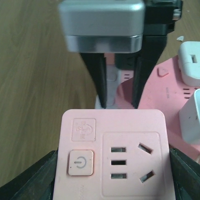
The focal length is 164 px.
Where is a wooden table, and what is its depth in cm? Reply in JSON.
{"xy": [31, 62], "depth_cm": 31.2}
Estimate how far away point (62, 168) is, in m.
0.08
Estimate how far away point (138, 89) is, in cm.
16.6
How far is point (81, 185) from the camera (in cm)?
8.0
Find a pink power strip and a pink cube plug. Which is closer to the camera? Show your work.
Pink power strip: at (164, 89), depth ≈ 20.4 cm
Pink cube plug: at (112, 125), depth ≈ 9.1 cm
Compare the depths: 9.1 < 20.4
Closer: pink cube plug
